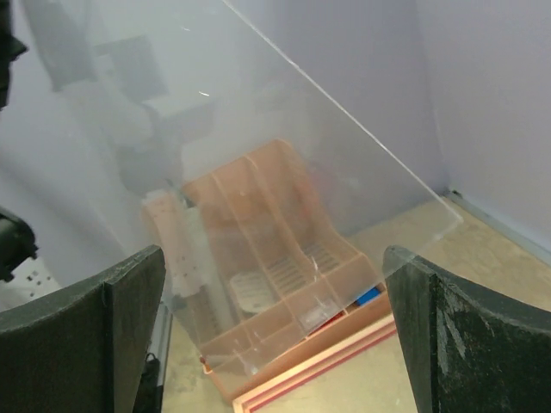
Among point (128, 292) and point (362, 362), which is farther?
point (362, 362)

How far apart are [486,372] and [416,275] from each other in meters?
0.04

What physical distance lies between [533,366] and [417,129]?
865 mm

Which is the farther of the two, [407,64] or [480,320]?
[407,64]

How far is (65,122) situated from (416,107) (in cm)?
73.8

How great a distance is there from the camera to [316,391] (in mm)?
566

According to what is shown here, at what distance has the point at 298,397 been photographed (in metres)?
0.57

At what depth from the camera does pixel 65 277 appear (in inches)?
34.40

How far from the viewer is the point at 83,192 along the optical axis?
2.628 ft

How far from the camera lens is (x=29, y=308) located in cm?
8.2

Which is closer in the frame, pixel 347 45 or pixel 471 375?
pixel 471 375

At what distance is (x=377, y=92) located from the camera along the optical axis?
2.649 ft

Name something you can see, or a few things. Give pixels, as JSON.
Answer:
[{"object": "clear pane", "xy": [293, 172]}]

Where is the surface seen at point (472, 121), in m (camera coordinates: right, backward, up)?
(0.379, -0.716, 0.163)

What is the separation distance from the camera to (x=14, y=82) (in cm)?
69.9

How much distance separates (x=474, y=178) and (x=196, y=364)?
26.83 inches

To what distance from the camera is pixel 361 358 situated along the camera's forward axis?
589mm

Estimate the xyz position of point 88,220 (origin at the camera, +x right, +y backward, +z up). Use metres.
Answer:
(-0.415, -0.827, -0.032)
